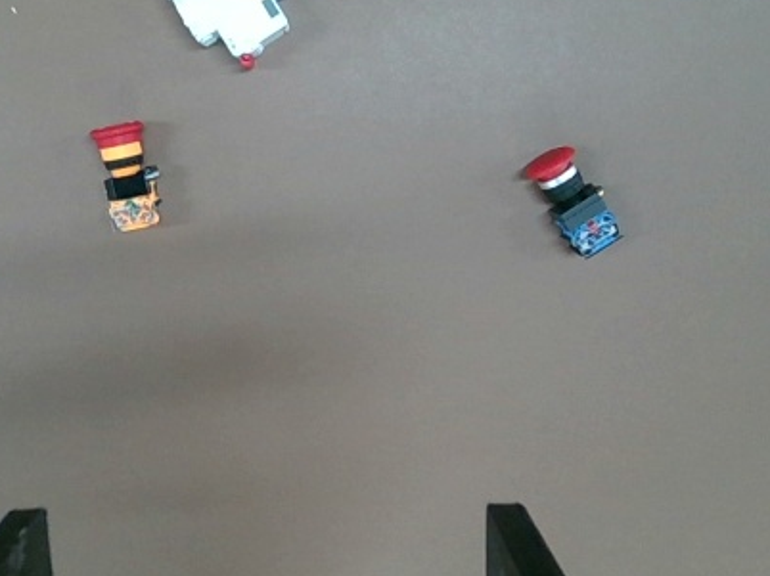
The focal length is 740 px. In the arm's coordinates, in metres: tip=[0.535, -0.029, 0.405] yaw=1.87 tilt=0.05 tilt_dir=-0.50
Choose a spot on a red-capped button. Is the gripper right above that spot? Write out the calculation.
Red-capped button: at (548, 165)
Going straight down, the gripper lands at: (316, 247)
Error right in the picture ≈ 0.168 m
Error up in the picture ≈ 0.061 m
Picture right, in the arm's axes = (cos(yaw), sin(yaw)) = (cos(1.87), sin(1.87)) = (-0.295, 0.956)
Picture up, in the arm's axes = (-sin(yaw), cos(yaw)) = (-0.956, -0.295)
Move = error right * picture right + error up * picture up = 0.168 * (-0.295, 0.956) + 0.061 * (-0.956, -0.295) = (-0.108, 0.143) m
Target = tip + move = (0.535, -0.029) + (-0.108, 0.143) = (0.427, 0.114) m
Length of the move = sqrt((-0.108)^2 + 0.143^2) = 0.179 m
Lined up (within 0.02 m)? 0.179 >= 0.02, so no
